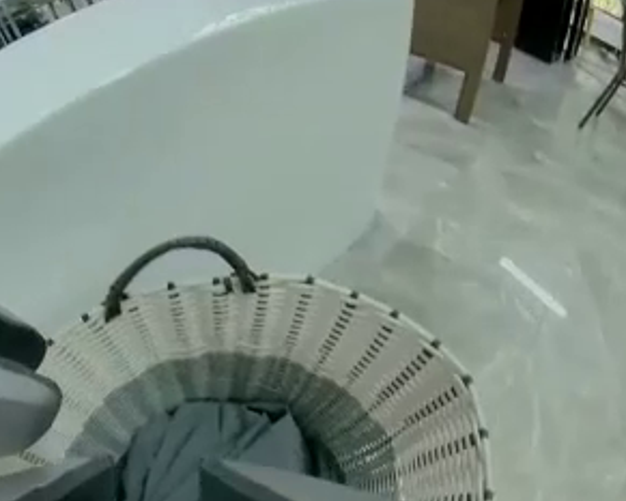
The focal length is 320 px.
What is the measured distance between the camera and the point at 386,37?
1.725 ft

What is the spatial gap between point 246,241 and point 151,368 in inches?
9.17

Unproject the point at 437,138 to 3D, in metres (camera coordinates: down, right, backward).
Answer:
(-0.398, 0.463, -1.255)

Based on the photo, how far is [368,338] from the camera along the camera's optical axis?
31.2cm

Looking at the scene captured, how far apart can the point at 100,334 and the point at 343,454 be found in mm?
335

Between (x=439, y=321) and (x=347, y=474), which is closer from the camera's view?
(x=347, y=474)

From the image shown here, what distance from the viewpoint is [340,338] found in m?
0.323

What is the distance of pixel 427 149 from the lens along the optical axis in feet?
3.937

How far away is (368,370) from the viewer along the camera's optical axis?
0.330m

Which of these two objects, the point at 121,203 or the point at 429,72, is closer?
the point at 121,203

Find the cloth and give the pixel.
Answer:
[166,489]

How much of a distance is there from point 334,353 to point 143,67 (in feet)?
1.037

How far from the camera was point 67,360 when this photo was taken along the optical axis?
231 mm

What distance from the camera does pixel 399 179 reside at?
3.502 feet

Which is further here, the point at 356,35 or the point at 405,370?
the point at 356,35

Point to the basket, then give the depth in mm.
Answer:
(386, 368), 319 mm

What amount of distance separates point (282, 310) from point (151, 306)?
0.412 feet

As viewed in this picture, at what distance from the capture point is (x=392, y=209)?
973 millimetres

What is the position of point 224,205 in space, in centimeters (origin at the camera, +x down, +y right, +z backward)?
(-5.8, -10.5, -39.8)
